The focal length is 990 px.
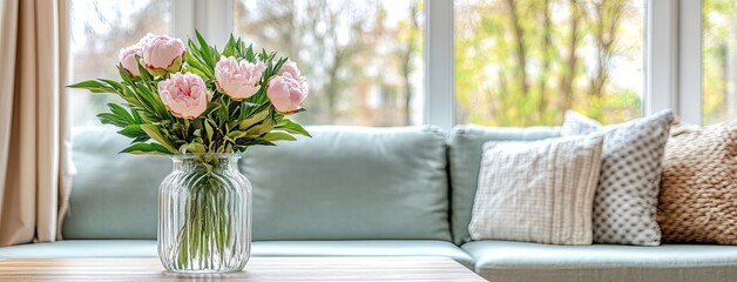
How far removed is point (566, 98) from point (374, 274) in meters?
1.98

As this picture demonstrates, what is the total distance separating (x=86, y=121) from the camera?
3.50m

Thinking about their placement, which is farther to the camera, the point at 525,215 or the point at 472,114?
the point at 472,114

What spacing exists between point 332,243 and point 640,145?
98 cm

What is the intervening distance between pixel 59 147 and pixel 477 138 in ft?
4.48

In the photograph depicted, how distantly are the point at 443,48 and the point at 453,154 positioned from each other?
0.46 m

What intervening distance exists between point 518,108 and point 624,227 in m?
0.83

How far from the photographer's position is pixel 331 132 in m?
3.33

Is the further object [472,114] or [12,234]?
[472,114]

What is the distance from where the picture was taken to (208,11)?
355 centimetres

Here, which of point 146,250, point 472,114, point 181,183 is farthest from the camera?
point 472,114

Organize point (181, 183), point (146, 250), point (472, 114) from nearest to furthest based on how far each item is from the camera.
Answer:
1. point (181, 183)
2. point (146, 250)
3. point (472, 114)

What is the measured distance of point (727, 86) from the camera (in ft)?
12.0

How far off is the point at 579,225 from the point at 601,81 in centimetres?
89

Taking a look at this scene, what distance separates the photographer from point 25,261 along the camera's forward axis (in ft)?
6.71

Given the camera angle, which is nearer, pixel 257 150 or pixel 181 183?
pixel 181 183

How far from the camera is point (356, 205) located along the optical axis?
3.18 metres

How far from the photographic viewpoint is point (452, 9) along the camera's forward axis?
360 centimetres

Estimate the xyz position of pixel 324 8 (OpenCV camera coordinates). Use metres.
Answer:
(-0.16, -0.48, 3.60)

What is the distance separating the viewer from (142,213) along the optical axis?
10.3ft

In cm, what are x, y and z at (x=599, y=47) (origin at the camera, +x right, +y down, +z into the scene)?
(85, -34, 366)

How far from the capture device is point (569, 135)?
126 inches

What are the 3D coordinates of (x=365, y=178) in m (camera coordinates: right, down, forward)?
(-0.01, 0.12, 3.22)
